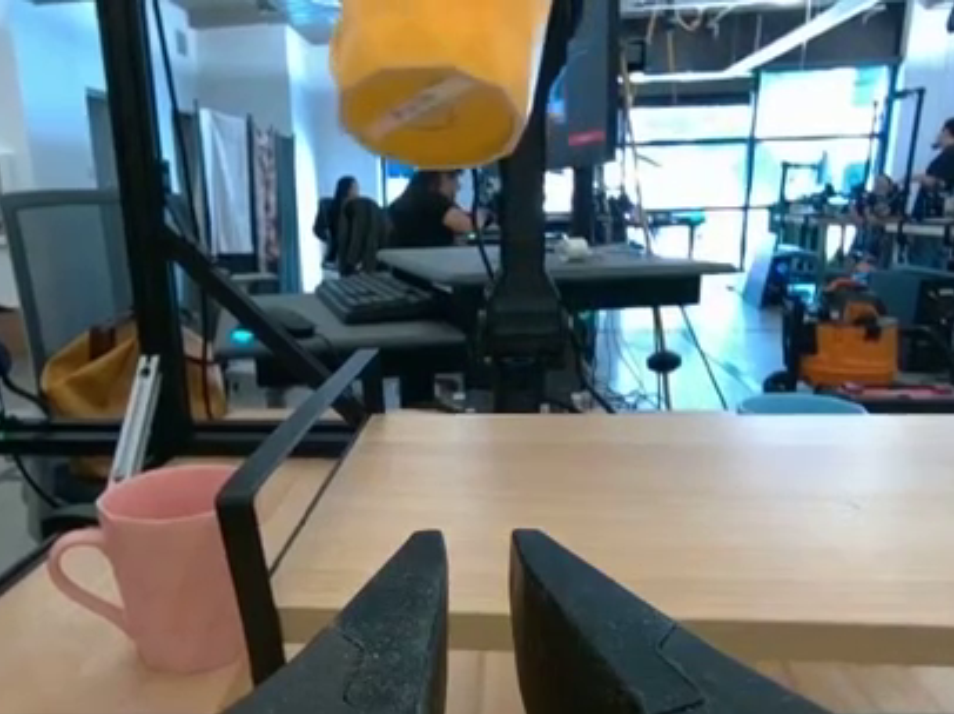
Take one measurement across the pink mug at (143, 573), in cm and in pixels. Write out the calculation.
True span ≈ 11.1 cm
Endpoints: (138, 478), (149, 665)
Span in the image = √((149 - 138)² + (665 - 478)²) = 187 px
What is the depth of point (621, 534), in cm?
25.3
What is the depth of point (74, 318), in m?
1.707
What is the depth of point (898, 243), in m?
3.556
